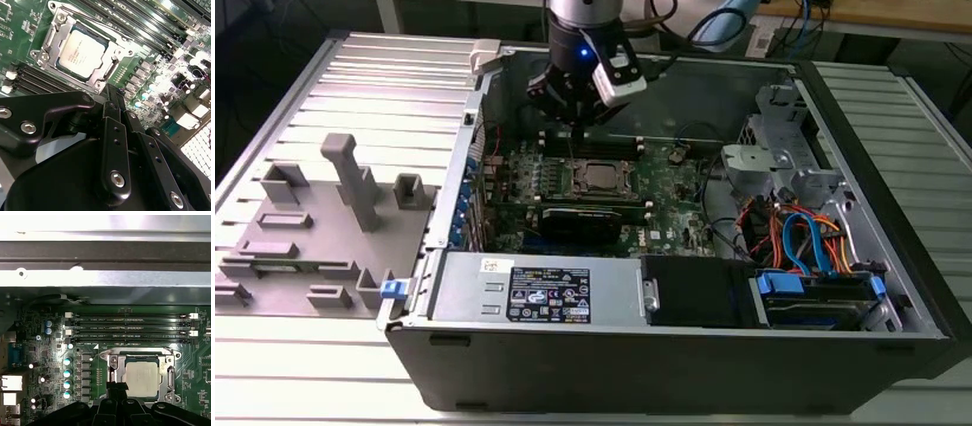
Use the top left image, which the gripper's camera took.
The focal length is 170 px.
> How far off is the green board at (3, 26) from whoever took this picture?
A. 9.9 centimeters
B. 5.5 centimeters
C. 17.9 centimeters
C
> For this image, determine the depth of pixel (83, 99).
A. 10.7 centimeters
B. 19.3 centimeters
A
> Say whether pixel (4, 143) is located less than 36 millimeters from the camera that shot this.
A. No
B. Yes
A
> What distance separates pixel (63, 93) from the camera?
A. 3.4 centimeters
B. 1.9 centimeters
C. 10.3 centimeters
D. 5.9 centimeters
C
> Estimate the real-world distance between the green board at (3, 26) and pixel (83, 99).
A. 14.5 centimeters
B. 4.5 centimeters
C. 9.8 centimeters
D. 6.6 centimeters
A
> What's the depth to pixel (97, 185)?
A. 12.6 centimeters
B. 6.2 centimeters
B
